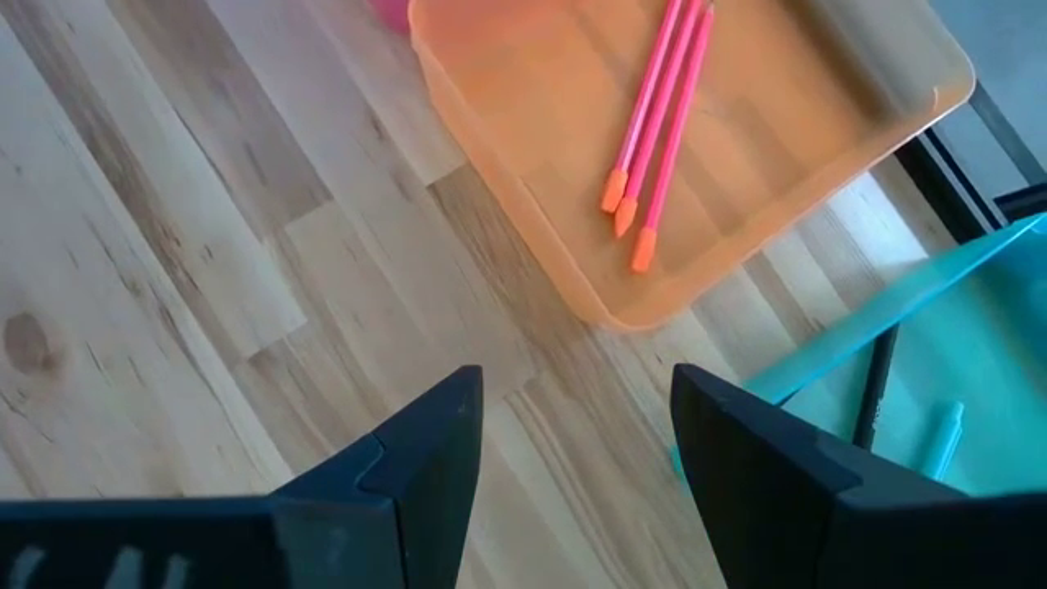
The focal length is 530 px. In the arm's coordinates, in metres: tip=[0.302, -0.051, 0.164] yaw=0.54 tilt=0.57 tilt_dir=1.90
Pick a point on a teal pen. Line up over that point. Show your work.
Teal pen: at (951, 427)
Going straight down, the gripper lands at: (508, 395)
Gap right in the image: about 0.268 m
Gap up in the image: about -0.018 m
Image right, in the arm's axes = (cos(yaw), sin(yaw)) = (cos(0.54), sin(0.54)) = (0.858, 0.514)
Image up, in the arm's axes = (-sin(yaw), cos(yaw)) = (-0.514, 0.858)
Move = gap right * image right + gap up * image up = 0.268 * (0.858, 0.514) + (-0.018) * (-0.514, 0.858) = (0.239, 0.122) m
New position = tip + move = (0.302, -0.051) + (0.239, 0.122) = (0.541, 0.071) m
Length of the move = sqrt(0.239^2 + 0.122^2) = 0.268 m
Lined up before moving (within 0.02 m)? 0.268 >= 0.02, so no
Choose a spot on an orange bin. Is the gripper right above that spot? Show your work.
Orange bin: at (835, 74)
Going straight down, the gripper lands at: (508, 395)
Gap right in the image: about 0.213 m
Gap up in the image: about 0.209 m
Image right, in the arm's axes = (cos(yaw), sin(yaw)) = (cos(0.54), sin(0.54)) = (0.858, 0.514)
Image up, in the arm's axes = (-sin(yaw), cos(yaw)) = (-0.514, 0.858)
Move = gap right * image right + gap up * image up = 0.213 * (0.858, 0.514) + 0.209 * (-0.514, 0.858) = (0.075, 0.289) m
New position = tip + move = (0.302, -0.051) + (0.075, 0.289) = (0.377, 0.238) m
Length of the move = sqrt(0.075^2 + 0.289^2) = 0.299 m
Lined up (within 0.02 m)? 0.299 >= 0.02, so no
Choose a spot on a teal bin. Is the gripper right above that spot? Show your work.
Teal bin: at (966, 305)
Going straight down, the gripper lands at: (508, 395)
Gap right in the image: about 0.296 m
Gap up in the image: about 0.059 m
Image right, in the arm's axes = (cos(yaw), sin(yaw)) = (cos(0.54), sin(0.54)) = (0.858, 0.514)
Image up, in the arm's axes = (-sin(yaw), cos(yaw)) = (-0.514, 0.858)
Move = gap right * image right + gap up * image up = 0.296 * (0.858, 0.514) + 0.059 * (-0.514, 0.858) = (0.224, 0.203) m
New position = tip + move = (0.302, -0.051) + (0.224, 0.203) = (0.526, 0.152) m
Length of the move = sqrt(0.224^2 + 0.203^2) = 0.302 m
Lined up (within 0.02 m)? 0.302 >= 0.02, so no
